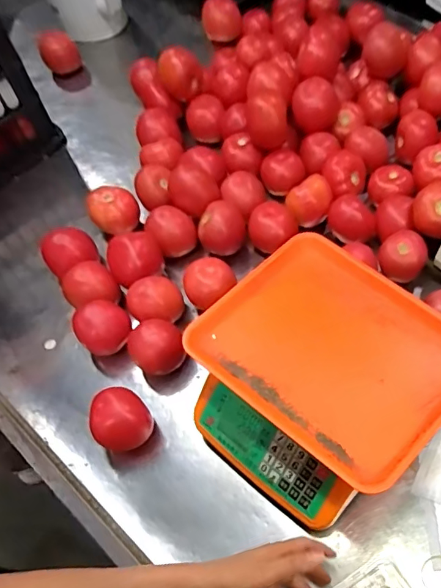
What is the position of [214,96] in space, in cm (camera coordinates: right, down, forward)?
(1.4, -32.1, 100.4)

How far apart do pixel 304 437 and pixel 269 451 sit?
7.6cm

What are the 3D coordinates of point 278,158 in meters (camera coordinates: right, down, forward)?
(0.112, -0.203, 0.872)

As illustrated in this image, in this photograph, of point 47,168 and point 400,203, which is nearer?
point 400,203

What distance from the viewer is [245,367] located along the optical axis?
54.4 centimetres

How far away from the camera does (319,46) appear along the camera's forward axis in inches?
34.45

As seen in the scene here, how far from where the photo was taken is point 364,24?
3.559 ft

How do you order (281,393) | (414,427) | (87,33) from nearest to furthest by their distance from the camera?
(414,427), (281,393), (87,33)

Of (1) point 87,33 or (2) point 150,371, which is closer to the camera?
(2) point 150,371

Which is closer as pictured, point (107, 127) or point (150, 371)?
point (150, 371)

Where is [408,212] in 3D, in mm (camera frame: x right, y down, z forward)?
(295, -116, 734)

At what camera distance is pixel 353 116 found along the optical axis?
2.967 ft

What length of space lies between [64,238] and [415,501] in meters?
0.638

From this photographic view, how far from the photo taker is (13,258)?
1086mm

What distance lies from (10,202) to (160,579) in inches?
33.11

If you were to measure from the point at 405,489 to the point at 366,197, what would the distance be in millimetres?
535

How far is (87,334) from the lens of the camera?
71.8 centimetres

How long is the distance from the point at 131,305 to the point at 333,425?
15.14 inches

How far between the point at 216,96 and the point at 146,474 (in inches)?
27.64

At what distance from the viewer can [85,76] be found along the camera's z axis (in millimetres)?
1244

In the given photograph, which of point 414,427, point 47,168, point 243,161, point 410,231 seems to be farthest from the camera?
point 47,168

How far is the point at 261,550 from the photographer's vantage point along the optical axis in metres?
0.411

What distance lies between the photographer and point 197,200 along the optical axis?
0.861m
